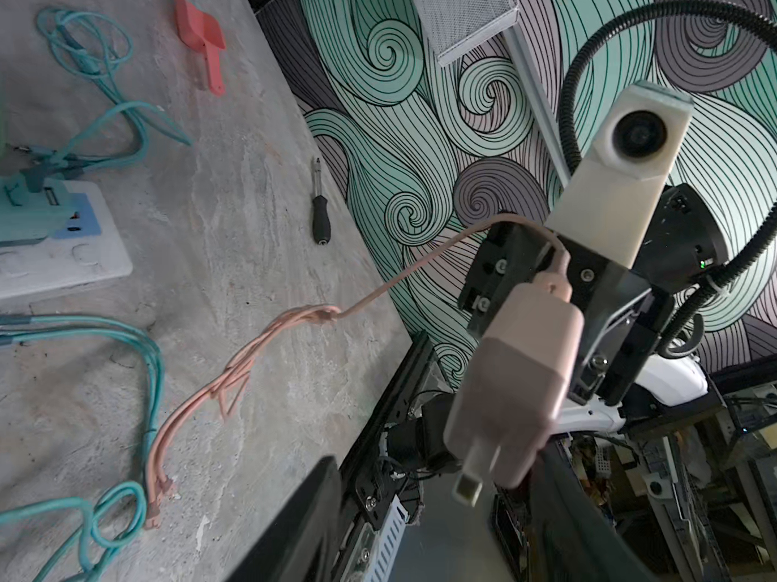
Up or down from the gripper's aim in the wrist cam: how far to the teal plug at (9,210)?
0.9 cm up
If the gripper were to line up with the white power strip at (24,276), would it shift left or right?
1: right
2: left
2
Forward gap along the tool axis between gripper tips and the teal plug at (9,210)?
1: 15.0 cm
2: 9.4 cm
1
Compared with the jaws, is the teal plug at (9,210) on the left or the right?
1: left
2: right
1
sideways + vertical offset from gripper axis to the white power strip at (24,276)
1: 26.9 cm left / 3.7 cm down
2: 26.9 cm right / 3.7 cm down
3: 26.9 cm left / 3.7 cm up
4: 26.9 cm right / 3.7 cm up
1
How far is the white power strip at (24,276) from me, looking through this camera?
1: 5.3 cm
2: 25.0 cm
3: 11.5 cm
2
